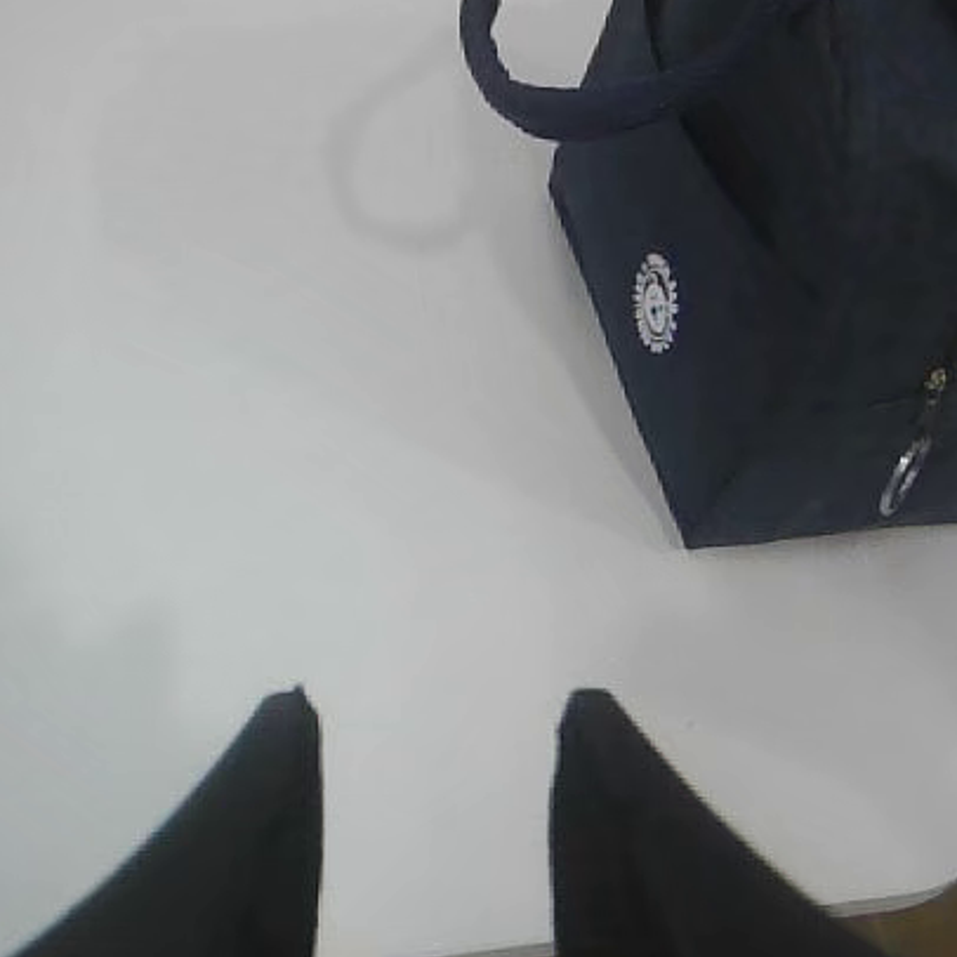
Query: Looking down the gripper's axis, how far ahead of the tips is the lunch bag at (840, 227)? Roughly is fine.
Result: 0.23m
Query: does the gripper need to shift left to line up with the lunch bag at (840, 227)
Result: no
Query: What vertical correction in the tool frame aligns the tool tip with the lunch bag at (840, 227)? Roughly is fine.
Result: 0.02m up
